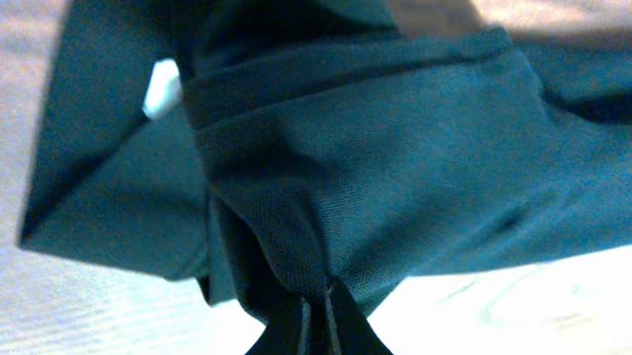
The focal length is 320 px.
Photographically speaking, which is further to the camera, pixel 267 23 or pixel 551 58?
pixel 551 58

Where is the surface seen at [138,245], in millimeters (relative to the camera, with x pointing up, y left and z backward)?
(-33, 88, -156)

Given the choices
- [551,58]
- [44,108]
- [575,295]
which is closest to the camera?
[44,108]

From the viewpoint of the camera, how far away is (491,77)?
19.1 centimetres

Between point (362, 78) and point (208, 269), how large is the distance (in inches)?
5.09

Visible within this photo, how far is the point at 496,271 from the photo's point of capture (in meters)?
0.254

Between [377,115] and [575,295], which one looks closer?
[377,115]

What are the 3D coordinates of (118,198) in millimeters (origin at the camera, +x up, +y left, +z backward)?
(-10, 95, -151)

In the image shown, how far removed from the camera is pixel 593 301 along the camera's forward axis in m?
0.300

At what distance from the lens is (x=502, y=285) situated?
26.1 centimetres

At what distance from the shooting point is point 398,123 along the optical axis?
161 millimetres

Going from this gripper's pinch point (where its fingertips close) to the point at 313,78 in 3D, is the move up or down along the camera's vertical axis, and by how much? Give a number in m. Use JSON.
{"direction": "up", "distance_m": 0.080}

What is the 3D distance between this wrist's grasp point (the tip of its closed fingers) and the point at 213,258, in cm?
9.4

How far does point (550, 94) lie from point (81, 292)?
313 mm

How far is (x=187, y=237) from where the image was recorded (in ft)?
0.538

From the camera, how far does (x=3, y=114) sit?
0.142m

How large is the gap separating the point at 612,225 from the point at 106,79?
36.3cm

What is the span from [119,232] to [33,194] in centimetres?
4.1

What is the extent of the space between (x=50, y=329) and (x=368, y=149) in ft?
0.673

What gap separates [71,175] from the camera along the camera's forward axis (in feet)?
0.486

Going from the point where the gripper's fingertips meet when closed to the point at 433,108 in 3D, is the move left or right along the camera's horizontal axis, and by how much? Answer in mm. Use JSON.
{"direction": "right", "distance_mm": 63}

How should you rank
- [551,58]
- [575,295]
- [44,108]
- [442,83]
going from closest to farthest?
1. [44,108]
2. [442,83]
3. [551,58]
4. [575,295]

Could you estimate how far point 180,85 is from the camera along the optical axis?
15.2cm

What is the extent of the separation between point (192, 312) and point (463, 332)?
21.9 cm

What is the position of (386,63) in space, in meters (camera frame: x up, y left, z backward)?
(0.058, -0.034, -0.163)

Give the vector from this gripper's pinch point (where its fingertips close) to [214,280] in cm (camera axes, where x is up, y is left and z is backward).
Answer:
(-2.3, 5.6, -8.1)
